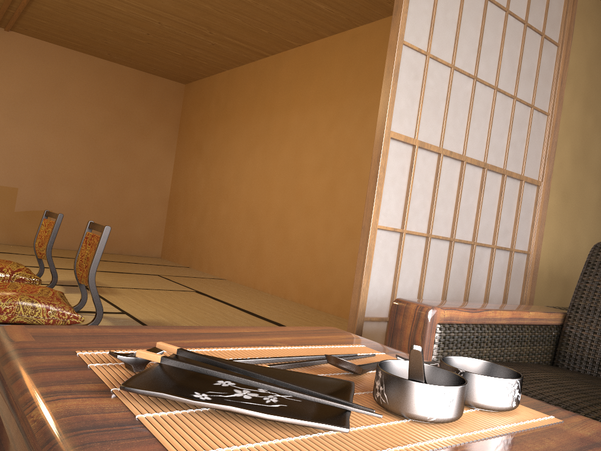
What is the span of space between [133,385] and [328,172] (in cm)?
432

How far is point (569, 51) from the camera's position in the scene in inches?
86.5

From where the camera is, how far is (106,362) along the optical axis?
0.50m

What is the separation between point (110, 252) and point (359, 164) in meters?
4.14

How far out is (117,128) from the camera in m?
6.92

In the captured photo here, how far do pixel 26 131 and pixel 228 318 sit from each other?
4332mm

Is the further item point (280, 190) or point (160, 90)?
point (160, 90)

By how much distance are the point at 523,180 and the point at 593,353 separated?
0.89m

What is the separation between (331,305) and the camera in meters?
4.43

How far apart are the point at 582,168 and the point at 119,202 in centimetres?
591

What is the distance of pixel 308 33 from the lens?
487cm

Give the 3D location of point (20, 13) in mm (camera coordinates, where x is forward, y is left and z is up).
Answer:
(5381, 2898, 2302)

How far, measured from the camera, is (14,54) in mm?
6135

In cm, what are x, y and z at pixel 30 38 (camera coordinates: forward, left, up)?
(622, 322, 236)

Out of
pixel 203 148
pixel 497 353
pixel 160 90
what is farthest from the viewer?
pixel 160 90

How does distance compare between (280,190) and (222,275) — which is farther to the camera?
(222,275)

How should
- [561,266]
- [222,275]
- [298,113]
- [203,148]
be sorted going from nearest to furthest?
[561,266], [298,113], [222,275], [203,148]

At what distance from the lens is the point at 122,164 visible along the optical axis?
7000 millimetres

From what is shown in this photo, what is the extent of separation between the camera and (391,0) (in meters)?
3.98

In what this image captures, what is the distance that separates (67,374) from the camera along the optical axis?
46cm

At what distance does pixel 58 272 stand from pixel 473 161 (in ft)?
12.8

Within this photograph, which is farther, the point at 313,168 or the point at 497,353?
the point at 313,168

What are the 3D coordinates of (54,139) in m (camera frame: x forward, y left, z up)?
(6.47, 3.06, 1.20)
